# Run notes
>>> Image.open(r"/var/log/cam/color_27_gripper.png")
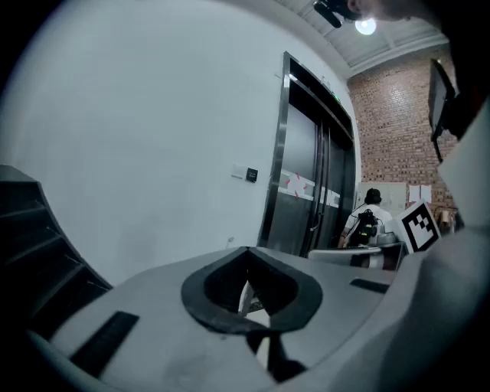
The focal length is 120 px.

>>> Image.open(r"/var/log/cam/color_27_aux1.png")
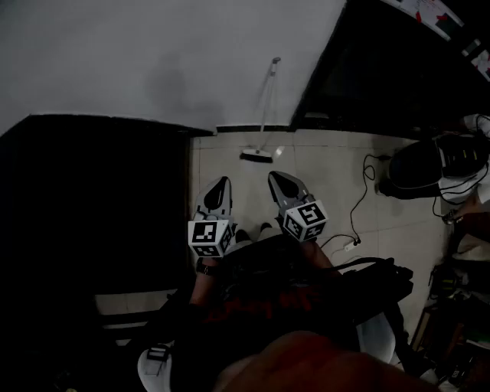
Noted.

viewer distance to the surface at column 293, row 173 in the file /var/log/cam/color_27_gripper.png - 124.8 centimetres
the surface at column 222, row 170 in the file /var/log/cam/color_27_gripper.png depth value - 71.6 centimetres
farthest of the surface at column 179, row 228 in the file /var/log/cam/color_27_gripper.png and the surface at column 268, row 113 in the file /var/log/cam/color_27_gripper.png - the surface at column 268, row 113 in the file /var/log/cam/color_27_gripper.png
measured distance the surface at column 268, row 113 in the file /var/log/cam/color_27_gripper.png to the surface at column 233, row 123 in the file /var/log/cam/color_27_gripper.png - 35.1 centimetres
